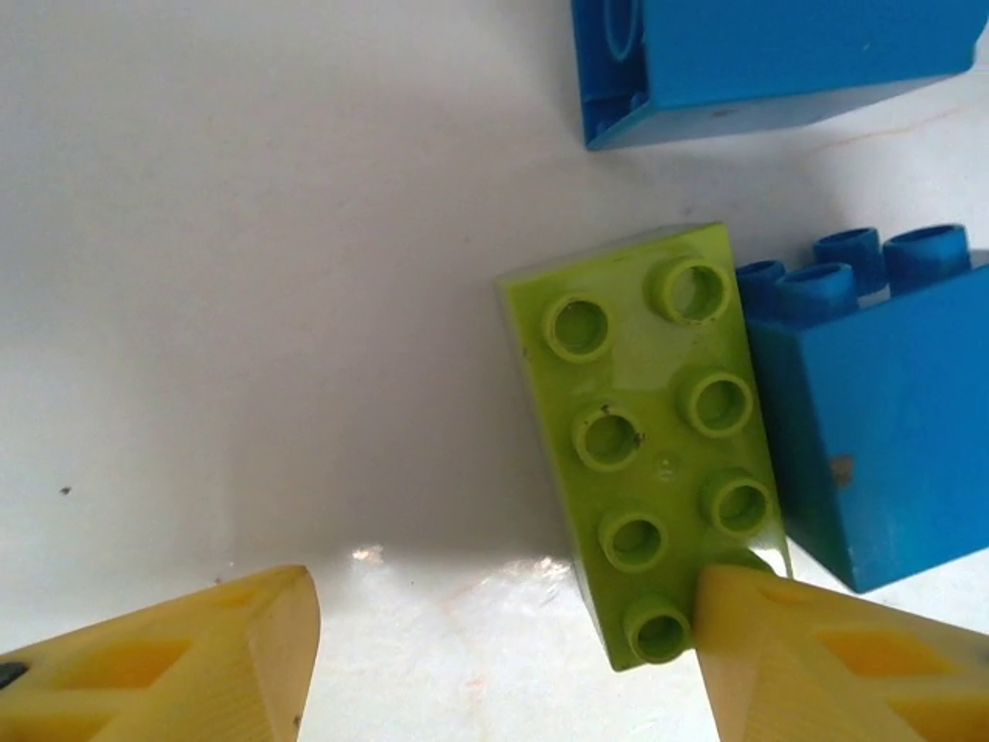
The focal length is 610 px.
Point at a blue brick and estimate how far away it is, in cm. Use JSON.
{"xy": [873, 390], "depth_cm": 7.8}
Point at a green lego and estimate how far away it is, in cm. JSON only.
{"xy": [629, 333], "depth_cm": 8.3}
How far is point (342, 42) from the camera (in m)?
0.09
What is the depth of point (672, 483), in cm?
8.8
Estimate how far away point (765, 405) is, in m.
0.09
